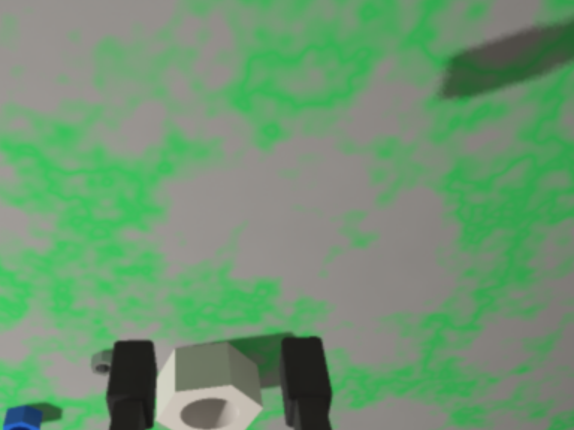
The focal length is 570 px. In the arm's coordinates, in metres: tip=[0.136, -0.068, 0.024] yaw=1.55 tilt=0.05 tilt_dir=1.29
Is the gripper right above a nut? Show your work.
Nut: pixel (208, 381)
Going straight down, the gripper lands at: (203, 171)
Gap right in the image: about -0.002 m
Gap up in the image: about -0.091 m
Image right, in the arm's axes = (cos(yaw), sin(yaw)) = (cos(1.55), sin(1.55)) = (0.021, 1.000)
Image up, in the arm's axes = (-sin(yaw), cos(yaw)) = (-1.000, 0.021)
Move = gap right * image right + gap up * image up = -0.002 * (0.021, 1.000) + (-0.091) * (-1.000, 0.021) = (0.091, -0.004) m
Target = tip + move = (0.136, -0.068) + (0.091, -0.004) = (0.227, -0.072) m
Length of the move = sqrt(0.091^2 + (-0.004)^2) = 0.091 m
Lined up (within 0.02 m)? 0.091 >= 0.02, so no
